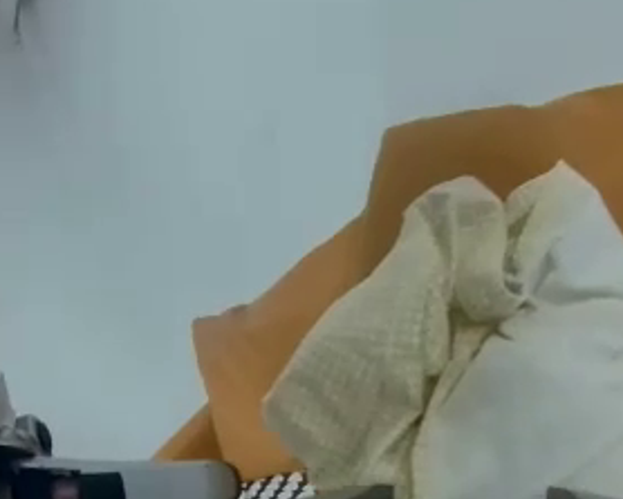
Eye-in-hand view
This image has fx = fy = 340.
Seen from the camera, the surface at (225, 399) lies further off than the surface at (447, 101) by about 17.2 centimetres.
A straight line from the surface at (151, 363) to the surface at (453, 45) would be 147.3 centimetres long.
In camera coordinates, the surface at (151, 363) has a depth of 140.2 centimetres.
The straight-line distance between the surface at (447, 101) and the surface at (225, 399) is 65.0 centimetres.
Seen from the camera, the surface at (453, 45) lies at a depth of 45.0 centimetres.
